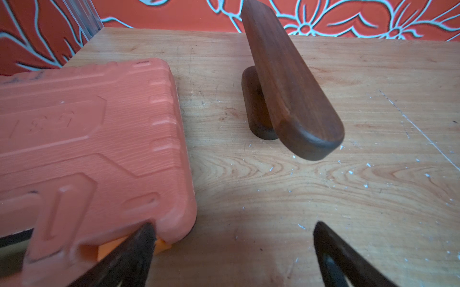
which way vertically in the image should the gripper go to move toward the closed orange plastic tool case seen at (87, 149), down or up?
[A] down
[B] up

B

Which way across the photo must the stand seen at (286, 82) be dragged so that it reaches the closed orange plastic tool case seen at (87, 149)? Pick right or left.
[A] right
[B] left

B

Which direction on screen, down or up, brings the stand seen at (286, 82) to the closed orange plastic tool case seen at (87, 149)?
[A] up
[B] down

B

